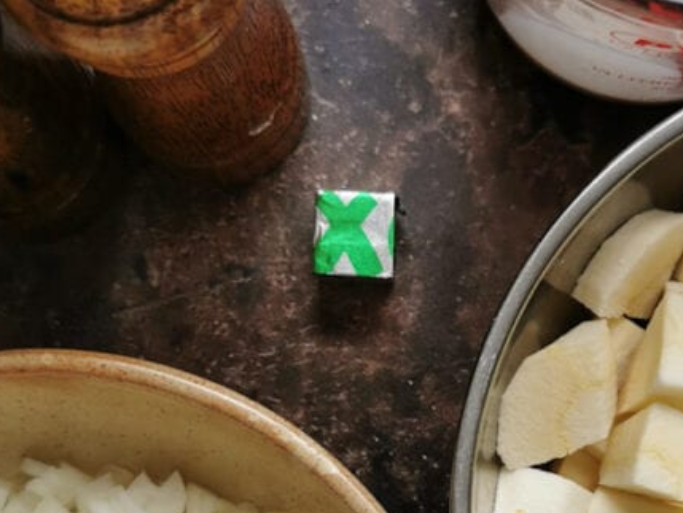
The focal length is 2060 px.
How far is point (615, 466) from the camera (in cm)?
48.9
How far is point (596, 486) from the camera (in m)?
0.50
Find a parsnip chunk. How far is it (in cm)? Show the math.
Position in the image: (559, 399)
Endpoints: (508, 467), (608, 327)
Size in the image = √((608 − 508)² + (467 − 327)²) = 172 px
Actual size ≈ 4.1 cm
Distance = focal length × actual size / size in the image = 2060 × 4.1 / 172 = 49.1 cm
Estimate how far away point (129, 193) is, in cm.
55.4
